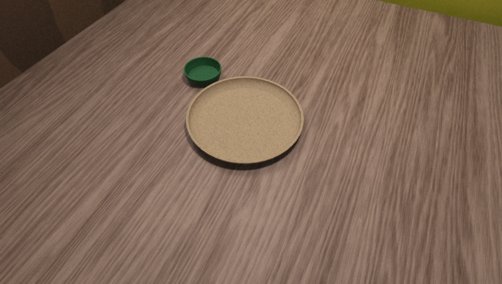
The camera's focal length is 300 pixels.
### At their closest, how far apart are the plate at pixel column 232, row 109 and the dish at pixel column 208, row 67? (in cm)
0.8

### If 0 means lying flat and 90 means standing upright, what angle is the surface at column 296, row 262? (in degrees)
0

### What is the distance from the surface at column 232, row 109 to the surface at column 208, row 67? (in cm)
11.4

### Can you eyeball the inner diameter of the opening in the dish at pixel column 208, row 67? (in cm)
6.0

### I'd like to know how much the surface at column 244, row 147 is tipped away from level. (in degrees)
0

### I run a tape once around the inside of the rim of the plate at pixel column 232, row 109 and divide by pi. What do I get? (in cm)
17.1

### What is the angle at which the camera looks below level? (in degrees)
52

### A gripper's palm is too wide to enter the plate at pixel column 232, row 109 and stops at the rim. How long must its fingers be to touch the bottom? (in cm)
1.2

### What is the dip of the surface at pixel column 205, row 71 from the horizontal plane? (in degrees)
0

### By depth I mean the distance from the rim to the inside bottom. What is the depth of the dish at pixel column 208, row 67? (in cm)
1.5

